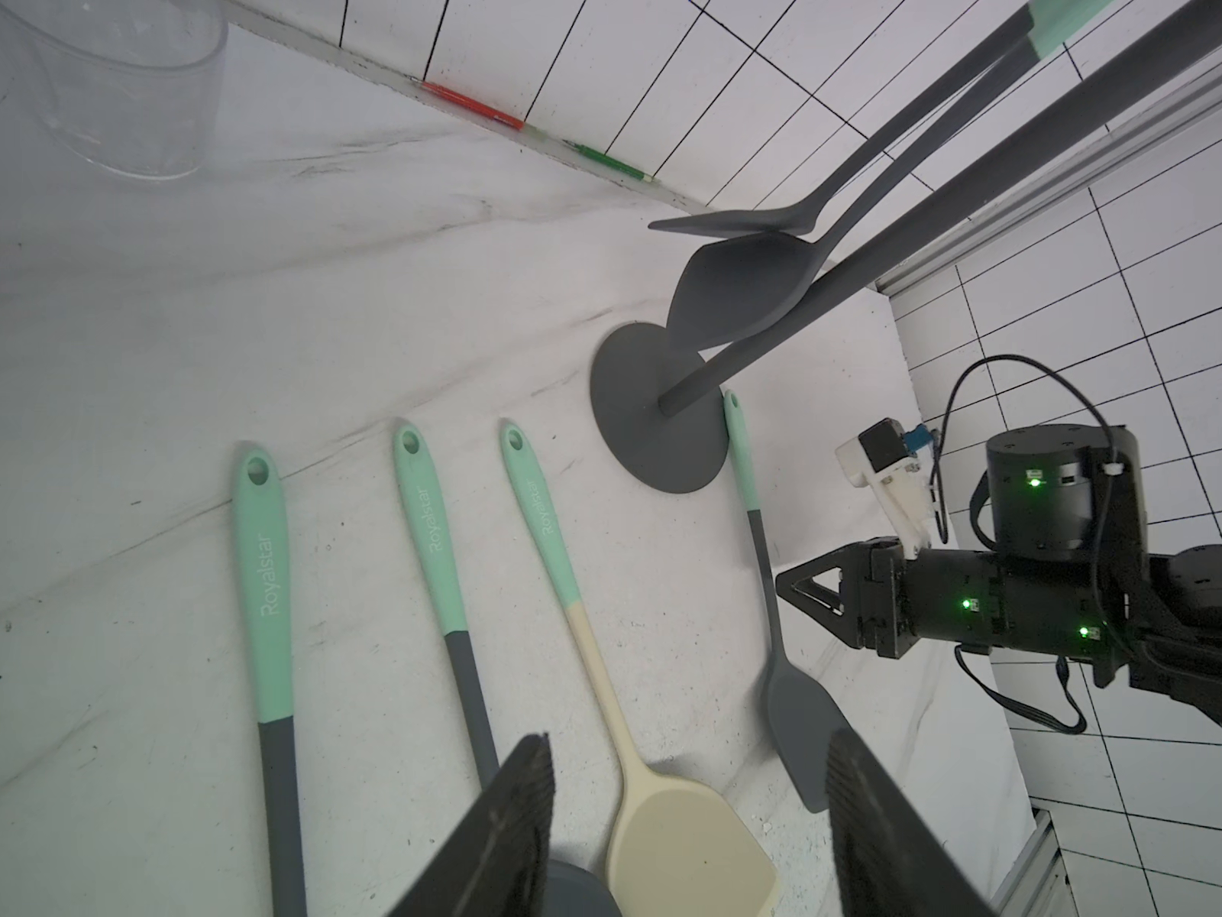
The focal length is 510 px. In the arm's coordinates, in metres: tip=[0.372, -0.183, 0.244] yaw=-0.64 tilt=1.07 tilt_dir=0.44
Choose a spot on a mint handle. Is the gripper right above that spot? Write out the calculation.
Mint handle: at (257, 504)
Going straight down, the gripper lands at: (388, 722)
Offset right in the picture ≈ -0.074 m
Offset up in the picture ≈ 0.087 m
Picture right, in the arm's axes = (cos(yaw), sin(yaw)) = (cos(-0.64), sin(-0.64)) = (0.802, -0.597)
Picture up, in the arm's axes = (-sin(yaw), cos(yaw)) = (0.597, 0.802)
Move = offset right * picture right + offset up * picture up = -0.074 * (0.802, -0.597) + 0.087 * (0.597, 0.802) = (-0.007, 0.114) m
Goal = tip + move = (0.372, -0.183) + (-0.007, 0.114) = (0.365, -0.069) m
Length of the move = sqrt((-0.007)^2 + 0.114^2) = 0.114 m
Lined up (within 0.02 m)? 0.114 >= 0.02, so no
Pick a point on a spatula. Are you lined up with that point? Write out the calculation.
Spatula: at (690, 864)
Going straight down, the gripper lands at: (388, 722)
Offset right in the picture ≈ 0.171 m
Offset up in the picture ≈ -0.074 m
Picture right, in the arm's axes = (cos(yaw), sin(yaw)) = (cos(-0.64), sin(-0.64)) = (0.802, -0.597)
Picture up, in the arm's axes = (-sin(yaw), cos(yaw)) = (0.597, 0.802)
Move = offset right * picture right + offset up * picture up = 0.171 * (0.802, -0.597) + (-0.074) * (0.597, 0.802) = (0.093, -0.161) m
Goal = tip + move = (0.372, -0.183) + (0.093, -0.161) = (0.465, -0.344) m
Length of the move = sqrt(0.093^2 + (-0.161)^2) = 0.186 m
Lined up (within 0.02 m)? 0.186 >= 0.02, so no
